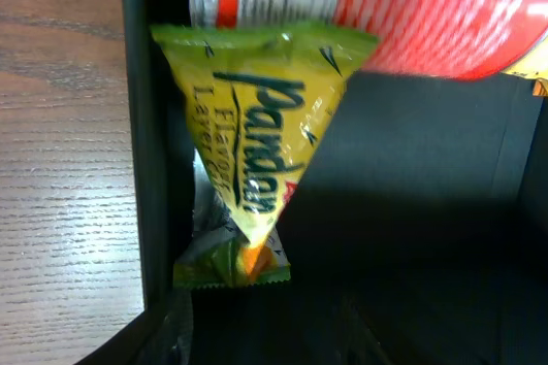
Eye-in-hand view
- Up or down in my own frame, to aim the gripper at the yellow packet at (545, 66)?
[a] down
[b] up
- b
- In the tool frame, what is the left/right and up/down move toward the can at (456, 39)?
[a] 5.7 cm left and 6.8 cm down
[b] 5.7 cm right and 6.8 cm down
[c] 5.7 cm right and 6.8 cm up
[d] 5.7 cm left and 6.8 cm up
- c
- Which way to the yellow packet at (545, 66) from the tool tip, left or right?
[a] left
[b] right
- b
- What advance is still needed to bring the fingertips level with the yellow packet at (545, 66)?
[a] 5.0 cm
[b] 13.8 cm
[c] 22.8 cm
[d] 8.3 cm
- d
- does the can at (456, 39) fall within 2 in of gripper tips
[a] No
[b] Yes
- a
